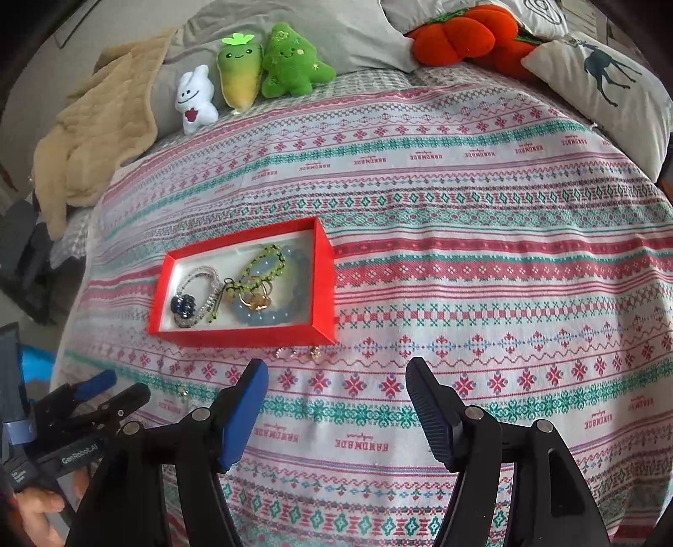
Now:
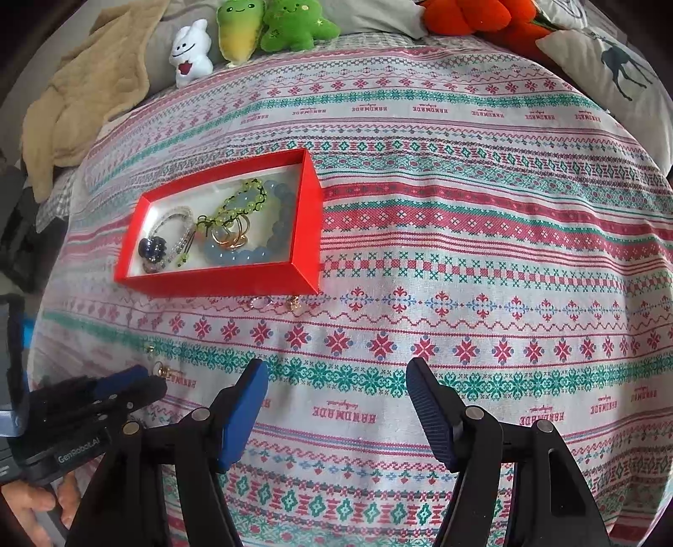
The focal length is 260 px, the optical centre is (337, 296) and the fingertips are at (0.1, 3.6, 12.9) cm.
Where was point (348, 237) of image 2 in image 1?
[358, 292]
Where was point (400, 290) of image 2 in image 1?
[405, 338]
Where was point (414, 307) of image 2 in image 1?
[418, 352]
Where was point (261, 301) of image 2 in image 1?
[286, 351]
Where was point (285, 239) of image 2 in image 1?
[305, 301]
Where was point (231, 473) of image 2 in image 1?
[263, 498]
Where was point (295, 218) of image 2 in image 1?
[312, 285]
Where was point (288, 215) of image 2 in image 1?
[306, 280]
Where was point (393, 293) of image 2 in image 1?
[399, 341]
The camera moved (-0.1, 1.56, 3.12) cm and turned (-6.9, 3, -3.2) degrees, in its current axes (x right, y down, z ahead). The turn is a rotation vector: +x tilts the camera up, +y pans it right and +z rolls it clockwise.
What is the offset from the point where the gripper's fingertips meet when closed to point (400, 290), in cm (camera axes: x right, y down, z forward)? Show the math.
Match in image 1: (405, 338)
Lens distortion: too large to triangulate
Depth by eye ~ 17.4 cm
Right of the camera = (x - centre x) * depth / focal length = (400 - 337) * 17.4 / 260 = 4.2 cm
Down from the camera = (y - centre y) * depth / focal length = (290 - 296) * 17.4 / 260 = -0.4 cm
From the fingertips = (right, down, depth) - fingertips = (4.2, -0.4, 17.4) - (0.1, 3.6, 12.9) = (4.1, -4.0, 4.5) cm
Is that point where the fingertips would close? no
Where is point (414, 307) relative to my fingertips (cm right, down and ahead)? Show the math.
Match in image 1: (418, 352)
Lens distortion: too large to triangulate
Depth by eye ~ 17.1 cm
Right of the camera ~ 5.2 cm
Down from the camera ~ 0.8 cm
From the fingertips = (right, down, depth) - fingertips = (5.2, 0.8, 17.1) - (0.1, 3.6, 12.9) = (5.1, -2.8, 4.2) cm
Is that point where the fingertips would close? no
